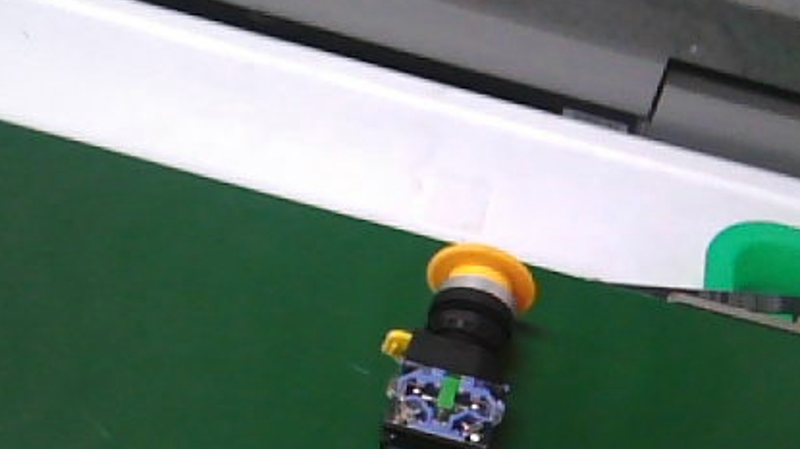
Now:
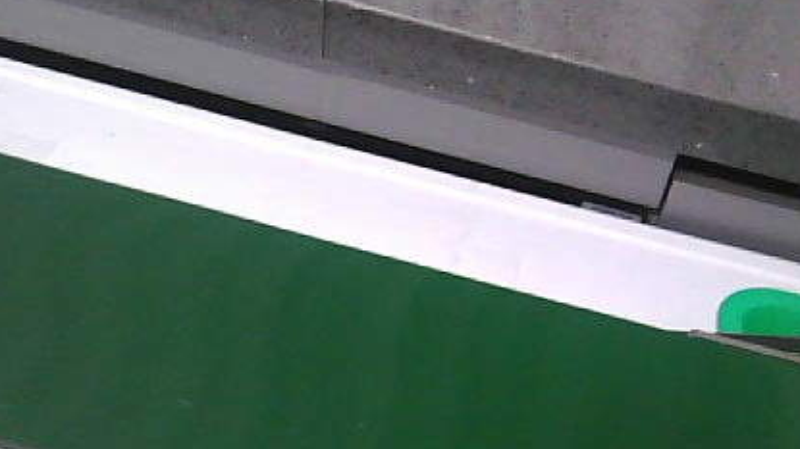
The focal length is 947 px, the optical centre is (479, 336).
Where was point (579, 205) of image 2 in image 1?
[558, 112]
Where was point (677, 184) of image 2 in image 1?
[669, 89]
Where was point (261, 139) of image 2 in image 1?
[197, 36]
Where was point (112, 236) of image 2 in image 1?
[2, 188]
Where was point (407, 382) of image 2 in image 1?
[344, 369]
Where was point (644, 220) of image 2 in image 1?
[632, 130]
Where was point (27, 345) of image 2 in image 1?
out of view
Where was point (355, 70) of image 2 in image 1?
out of view
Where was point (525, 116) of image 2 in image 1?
[497, 11]
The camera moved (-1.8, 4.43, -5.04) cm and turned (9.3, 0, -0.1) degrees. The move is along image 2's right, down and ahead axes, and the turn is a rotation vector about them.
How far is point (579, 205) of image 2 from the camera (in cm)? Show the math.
Match in image 1: (558, 112)
Lens distortion: small
Without the rotation = (558, 112) rotated by (-9.3, 0, 0.1) degrees = (556, 270)
Disparity in y = 270 - 205 = 65 px
Pixels from centre = 270 - 336 = -66 px
Depth = (focal length · move down - pixels from centre · move ahead) / disparity = (947 · 4.43 - (-66) · (-5.04)) / 65 = (4195.21 - 332.64) / 65 = 3862.57 / 65 = 59.4 cm
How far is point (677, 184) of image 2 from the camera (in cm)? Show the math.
Match in image 1: (669, 89)
Lens distortion: small
Without the rotation = (669, 89) rotated by (-9.3, 0, 0.1) degrees = (664, 248)
Disparity in y = 248 - 184 = 64 px
Pixels from centre = 248 - 336 = -88 px
Depth = (focal length · move down - pixels from centre · move ahead) / disparity = (947 · 4.43 - (-88) · (-5.04)) / 64 = (4195.21 - 443.52) / 64 = 3751.69 / 64 = 58.6 cm
